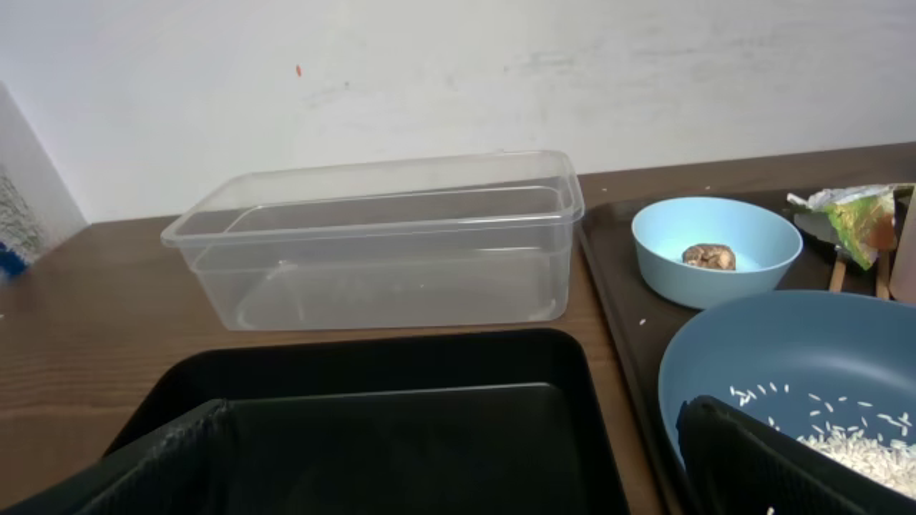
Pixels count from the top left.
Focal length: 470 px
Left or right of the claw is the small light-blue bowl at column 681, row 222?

right

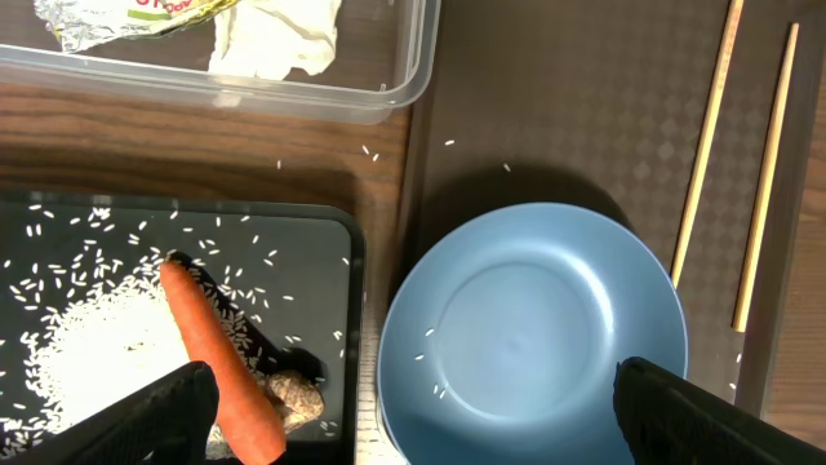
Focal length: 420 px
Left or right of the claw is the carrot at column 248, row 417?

left

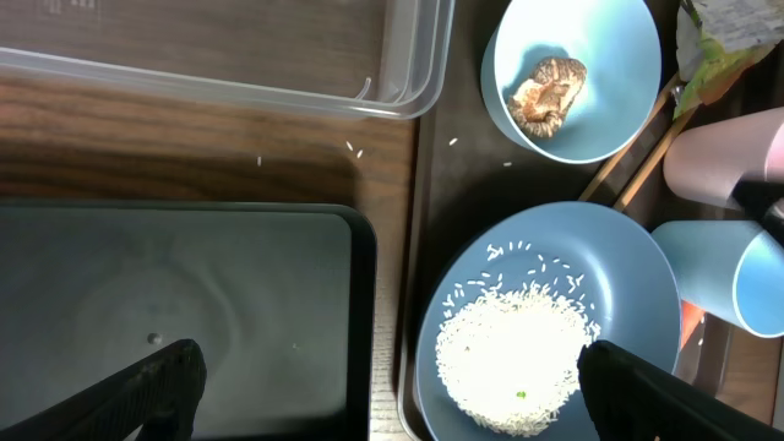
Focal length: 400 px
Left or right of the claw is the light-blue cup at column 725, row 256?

right

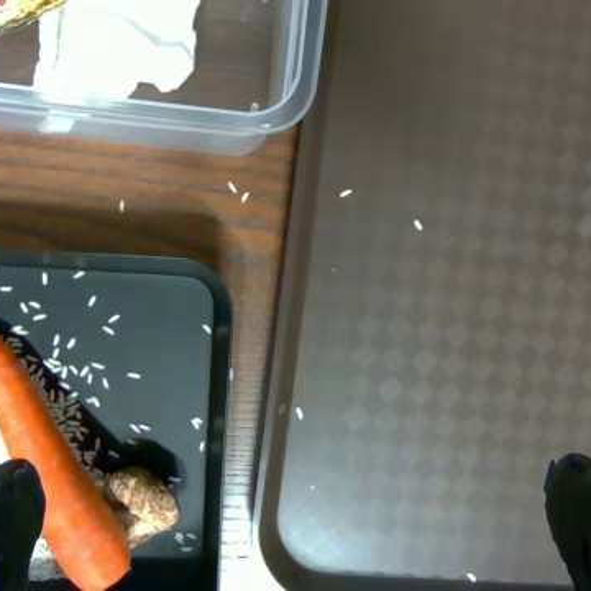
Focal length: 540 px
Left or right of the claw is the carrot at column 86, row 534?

left

